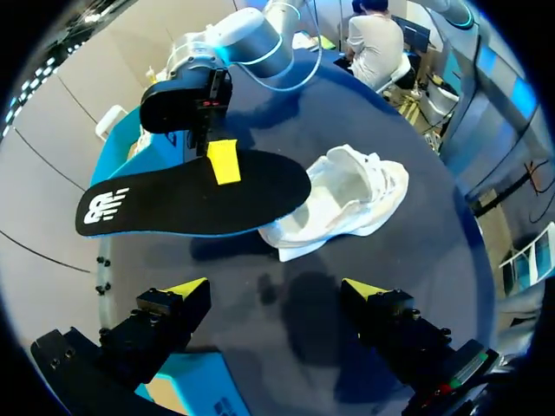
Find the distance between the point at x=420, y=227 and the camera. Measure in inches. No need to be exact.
~11 inches.
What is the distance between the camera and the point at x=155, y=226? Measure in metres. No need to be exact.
~0.12 metres.
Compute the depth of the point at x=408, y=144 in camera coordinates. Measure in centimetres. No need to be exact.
~35 centimetres.
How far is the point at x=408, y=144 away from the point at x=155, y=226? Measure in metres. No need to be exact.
~0.52 metres.
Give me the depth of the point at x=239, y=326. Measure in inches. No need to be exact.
~11 inches.
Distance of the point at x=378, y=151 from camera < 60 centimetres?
Yes.
